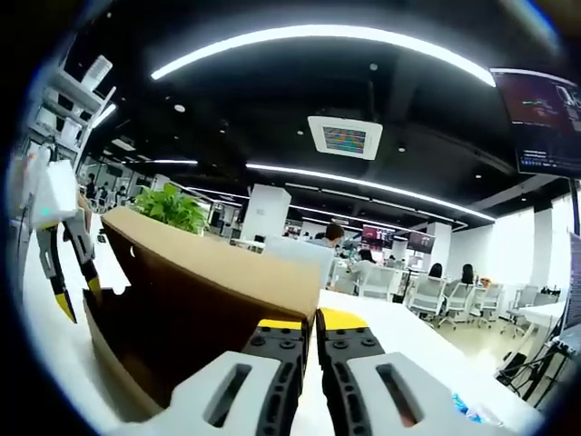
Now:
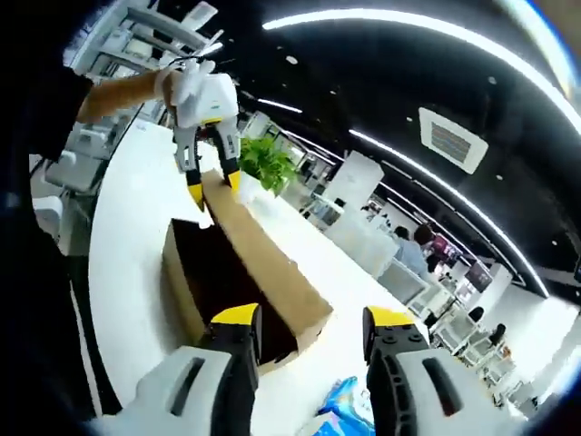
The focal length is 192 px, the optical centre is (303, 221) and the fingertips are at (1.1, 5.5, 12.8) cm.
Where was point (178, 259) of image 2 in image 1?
[103, 339]
